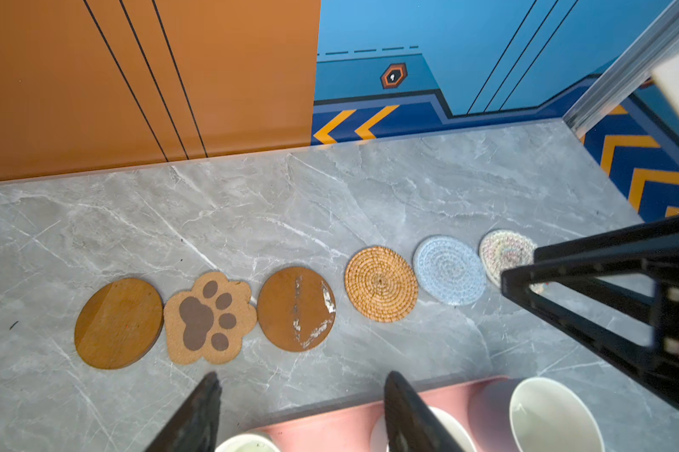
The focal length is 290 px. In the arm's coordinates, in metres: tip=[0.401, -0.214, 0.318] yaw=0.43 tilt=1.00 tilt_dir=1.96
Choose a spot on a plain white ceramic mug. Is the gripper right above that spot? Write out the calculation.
Plain white ceramic mug: at (533, 425)
Spot straight below the gripper: (285, 405)
Error right in the picture ≈ 0.288 m
Error up in the picture ≈ -0.023 m
Picture right, in the arm's axes = (cos(yaw), sin(yaw)) = (cos(0.43), sin(0.43)) = (0.909, 0.417)
Picture up, in the arm's axes = (-sin(yaw), cos(yaw)) = (-0.417, 0.909)
Move = error right × picture right + error up × picture up = 0.288 × (0.909, 0.417) + (-0.023) × (-0.417, 0.909) = (0.271, 0.099) m
Target = tip + move = (0.401, -0.214) + (0.271, 0.099) = (0.672, -0.115) m
Distance to move = √(0.271² + 0.099²) = 0.289 m
Lined up (within 0.02 m)? 0.289 ≥ 0.02, so no
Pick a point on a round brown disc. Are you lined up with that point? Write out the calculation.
Round brown disc: at (118, 325)
Spot straight below the gripper: (285, 405)
Error right in the picture ≈ -0.220 m
Error up in the picture ≈ 0.088 m
Picture right, in the arm's axes = (cos(yaw), sin(yaw)) = (cos(0.43), sin(0.43)) = (0.909, 0.417)
Picture up, in the arm's axes = (-sin(yaw), cos(yaw)) = (-0.417, 0.909)
Move = error right × picture right + error up × picture up = -0.220 × (0.909, 0.417) + 0.088 × (-0.417, 0.909) = (-0.237, -0.012) m
Target = tip + move = (0.401, -0.214) + (-0.237, -0.012) = (0.164, -0.226) m
Distance to move = √((-0.237)² + (-0.012)²) = 0.237 m
Lined up (within 0.02 m)? 0.237 ≥ 0.02, so no
